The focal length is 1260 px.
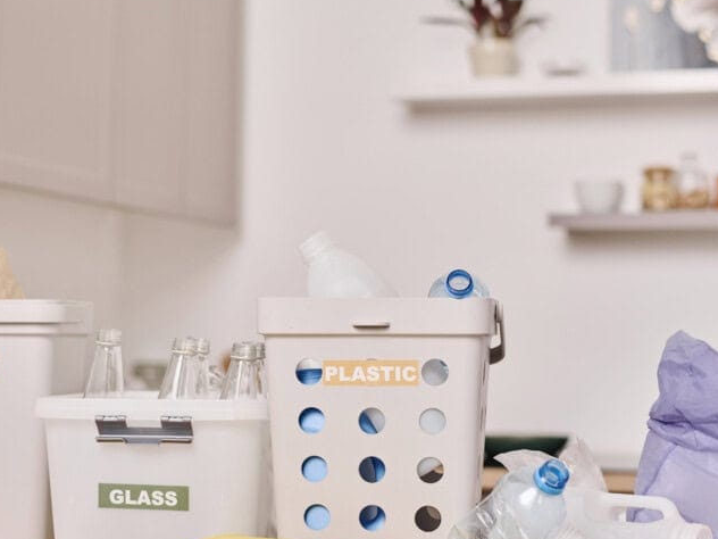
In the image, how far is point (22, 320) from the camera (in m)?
1.40

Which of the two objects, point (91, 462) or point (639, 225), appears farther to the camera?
point (639, 225)

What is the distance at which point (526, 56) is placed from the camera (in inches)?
154

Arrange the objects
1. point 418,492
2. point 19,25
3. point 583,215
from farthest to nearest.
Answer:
1. point 583,215
2. point 19,25
3. point 418,492

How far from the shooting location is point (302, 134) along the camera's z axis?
409cm

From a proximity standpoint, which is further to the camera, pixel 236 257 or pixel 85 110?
pixel 236 257

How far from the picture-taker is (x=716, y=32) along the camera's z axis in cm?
372

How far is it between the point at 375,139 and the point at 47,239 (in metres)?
1.09

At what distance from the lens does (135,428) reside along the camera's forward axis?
4.33ft

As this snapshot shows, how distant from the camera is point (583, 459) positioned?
129 centimetres

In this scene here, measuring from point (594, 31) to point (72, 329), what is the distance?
2.74 meters

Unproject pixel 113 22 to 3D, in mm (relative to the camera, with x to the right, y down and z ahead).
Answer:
(-678, -681, 3486)

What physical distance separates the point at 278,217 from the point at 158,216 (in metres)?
0.42

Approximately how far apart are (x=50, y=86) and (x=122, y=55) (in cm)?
37

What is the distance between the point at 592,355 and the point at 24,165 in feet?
5.78

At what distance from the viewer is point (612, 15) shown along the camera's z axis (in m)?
3.82

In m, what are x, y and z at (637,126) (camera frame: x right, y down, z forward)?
(0.85, -0.43, 3.82)

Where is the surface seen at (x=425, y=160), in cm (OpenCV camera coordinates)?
(21, -34, 399)

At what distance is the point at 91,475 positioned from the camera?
1340 millimetres

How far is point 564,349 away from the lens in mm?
3824

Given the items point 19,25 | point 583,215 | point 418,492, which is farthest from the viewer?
point 583,215

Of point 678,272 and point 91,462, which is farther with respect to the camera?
point 678,272

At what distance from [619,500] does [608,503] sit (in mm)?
11
